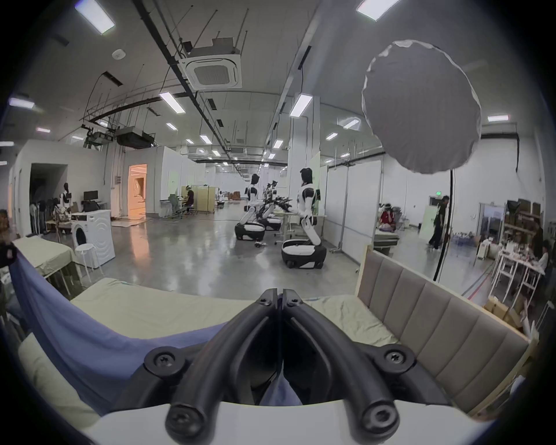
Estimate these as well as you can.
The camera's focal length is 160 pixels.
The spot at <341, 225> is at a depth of 3.38 meters.
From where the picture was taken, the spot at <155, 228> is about 4.41 meters away.
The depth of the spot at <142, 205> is 5.89 meters.
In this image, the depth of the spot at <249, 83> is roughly 4.53 meters.
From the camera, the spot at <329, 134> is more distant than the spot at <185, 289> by 5.63 meters.
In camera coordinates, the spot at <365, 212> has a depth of 2.58 meters.
